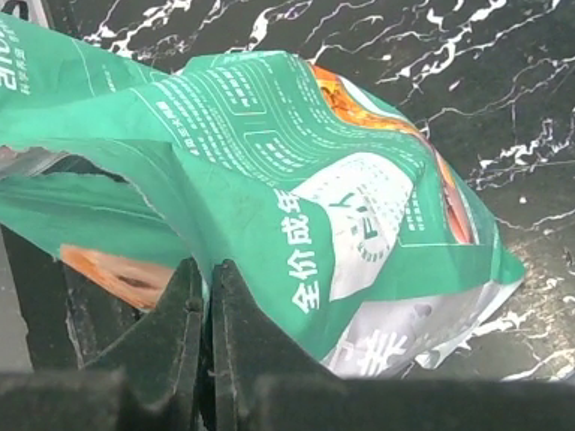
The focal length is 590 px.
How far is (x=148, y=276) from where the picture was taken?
16.6cm

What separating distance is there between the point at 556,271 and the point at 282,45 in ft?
0.933

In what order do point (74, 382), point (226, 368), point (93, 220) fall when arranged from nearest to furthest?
point (74, 382), point (226, 368), point (93, 220)

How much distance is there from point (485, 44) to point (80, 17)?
0.412m

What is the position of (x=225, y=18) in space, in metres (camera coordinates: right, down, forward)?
(-0.059, -0.187, 0.549)

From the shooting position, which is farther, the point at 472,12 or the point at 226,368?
the point at 472,12

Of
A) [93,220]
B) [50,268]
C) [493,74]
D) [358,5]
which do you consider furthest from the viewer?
[50,268]

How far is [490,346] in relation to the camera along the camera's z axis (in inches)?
16.70

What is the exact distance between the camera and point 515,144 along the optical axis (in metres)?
0.447

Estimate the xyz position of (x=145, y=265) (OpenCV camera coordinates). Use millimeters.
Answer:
(-40, 14, 165)

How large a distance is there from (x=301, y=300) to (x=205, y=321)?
0.206 feet

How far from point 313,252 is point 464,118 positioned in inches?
12.76

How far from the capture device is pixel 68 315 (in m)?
0.536

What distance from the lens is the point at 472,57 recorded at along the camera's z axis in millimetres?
470

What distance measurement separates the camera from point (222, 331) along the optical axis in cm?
9.7

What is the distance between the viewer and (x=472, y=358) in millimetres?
426

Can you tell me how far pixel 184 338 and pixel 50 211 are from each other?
0.088 metres

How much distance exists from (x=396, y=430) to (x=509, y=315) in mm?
421

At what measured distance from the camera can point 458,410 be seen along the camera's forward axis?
0.035 meters

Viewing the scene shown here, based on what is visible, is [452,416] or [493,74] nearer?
[452,416]

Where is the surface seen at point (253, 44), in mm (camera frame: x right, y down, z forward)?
(-31, -157, 533)

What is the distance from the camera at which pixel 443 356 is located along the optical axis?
16.30 inches

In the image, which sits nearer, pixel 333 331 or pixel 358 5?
pixel 333 331
